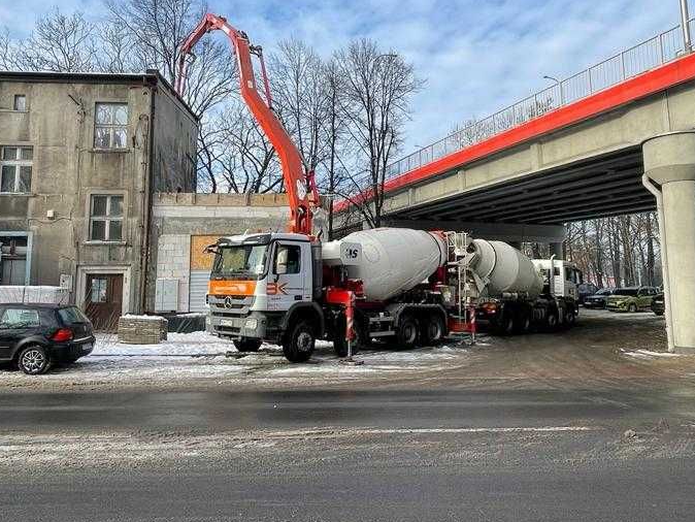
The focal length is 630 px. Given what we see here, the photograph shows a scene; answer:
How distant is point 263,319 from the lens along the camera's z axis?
1480cm

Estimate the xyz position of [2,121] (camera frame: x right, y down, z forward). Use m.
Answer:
(-13.37, -5.43, 24.05)

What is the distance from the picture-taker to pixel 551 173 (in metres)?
22.3

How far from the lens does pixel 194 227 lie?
24584mm

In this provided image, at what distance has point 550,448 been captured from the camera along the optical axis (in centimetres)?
698

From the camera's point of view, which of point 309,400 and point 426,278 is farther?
point 426,278

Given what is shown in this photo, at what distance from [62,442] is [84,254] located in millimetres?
17879

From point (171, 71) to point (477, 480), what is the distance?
134ft

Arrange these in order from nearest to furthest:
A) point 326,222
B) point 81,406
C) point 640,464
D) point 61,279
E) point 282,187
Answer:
point 640,464, point 81,406, point 61,279, point 326,222, point 282,187

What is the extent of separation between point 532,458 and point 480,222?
3158 cm

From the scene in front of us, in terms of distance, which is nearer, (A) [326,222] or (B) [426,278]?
(B) [426,278]

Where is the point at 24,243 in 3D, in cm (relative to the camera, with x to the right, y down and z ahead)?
(-1211, -67, 2361)

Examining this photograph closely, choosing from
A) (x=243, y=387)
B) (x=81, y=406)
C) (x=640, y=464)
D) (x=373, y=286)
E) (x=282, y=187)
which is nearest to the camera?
(x=640, y=464)

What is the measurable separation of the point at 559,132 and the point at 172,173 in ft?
54.0

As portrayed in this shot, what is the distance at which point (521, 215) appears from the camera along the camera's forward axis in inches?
1399

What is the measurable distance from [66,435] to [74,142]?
19.2m

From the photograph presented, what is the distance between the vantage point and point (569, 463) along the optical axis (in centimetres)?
633

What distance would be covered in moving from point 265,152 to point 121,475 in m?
38.0

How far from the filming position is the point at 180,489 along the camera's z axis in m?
5.56

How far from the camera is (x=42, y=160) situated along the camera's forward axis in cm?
2392

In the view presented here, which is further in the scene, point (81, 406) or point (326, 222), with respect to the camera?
point (326, 222)

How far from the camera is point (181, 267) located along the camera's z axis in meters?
24.4

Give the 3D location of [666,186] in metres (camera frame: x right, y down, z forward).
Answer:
(8.78, -2.07, 16.98)
